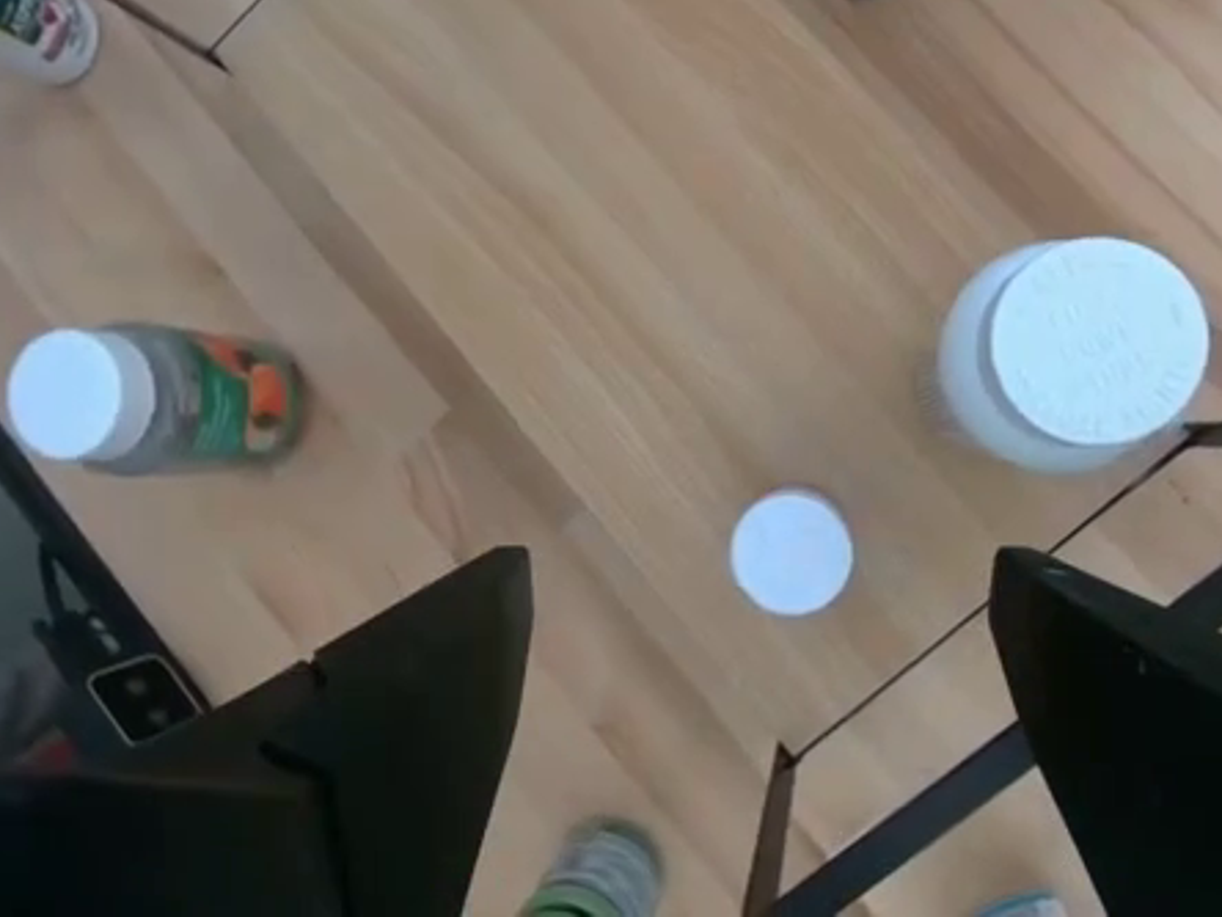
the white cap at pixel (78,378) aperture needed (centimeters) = 5.4
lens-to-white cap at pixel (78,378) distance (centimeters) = 33.4
